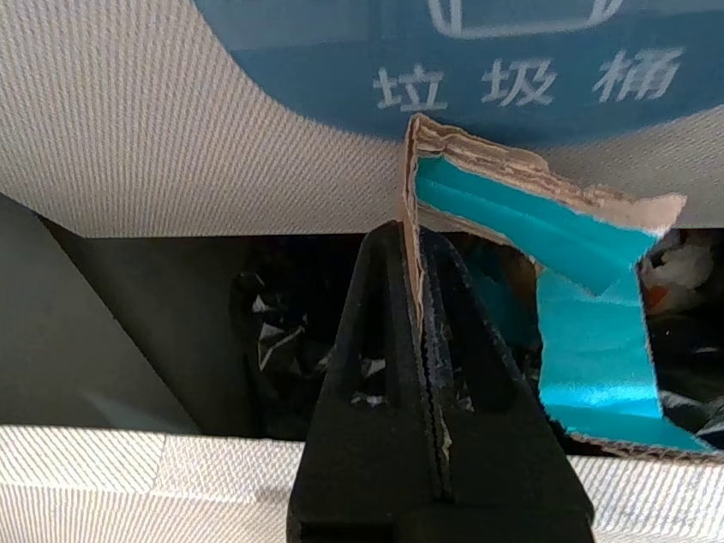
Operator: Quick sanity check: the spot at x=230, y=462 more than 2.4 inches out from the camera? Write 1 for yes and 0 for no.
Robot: 1
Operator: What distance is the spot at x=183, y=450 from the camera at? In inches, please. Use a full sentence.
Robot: The camera sees the spot at x=183, y=450 at a depth of 6.1 inches.
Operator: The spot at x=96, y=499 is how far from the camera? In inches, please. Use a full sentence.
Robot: In camera coordinates, the spot at x=96, y=499 has a depth of 6.1 inches.
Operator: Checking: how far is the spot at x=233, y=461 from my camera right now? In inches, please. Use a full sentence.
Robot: The spot at x=233, y=461 is at a depth of 5.9 inches.
